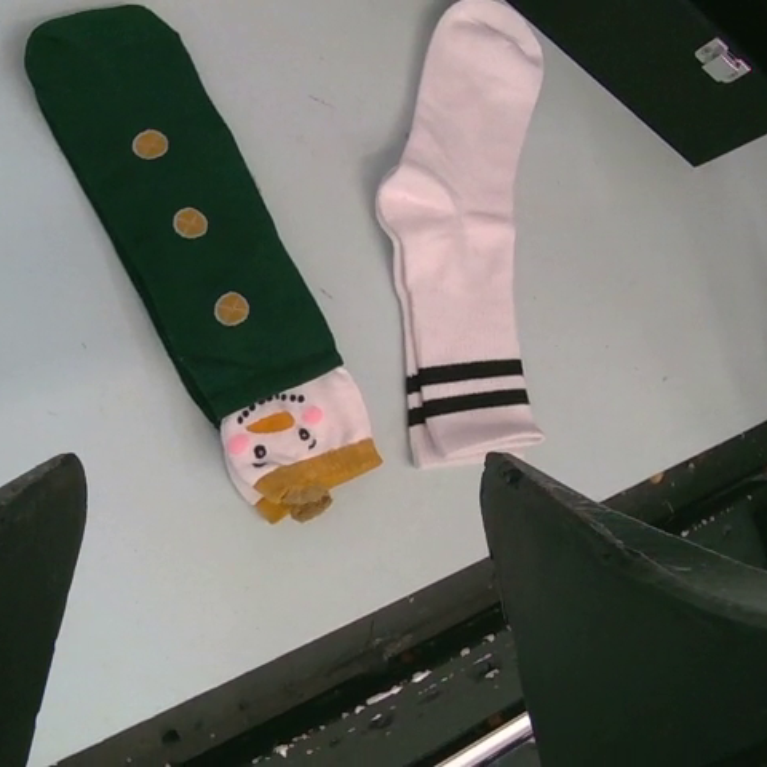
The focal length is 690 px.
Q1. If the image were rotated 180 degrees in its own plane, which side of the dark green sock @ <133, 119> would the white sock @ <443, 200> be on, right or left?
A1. left

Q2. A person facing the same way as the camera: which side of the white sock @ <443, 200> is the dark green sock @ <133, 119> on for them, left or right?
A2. left

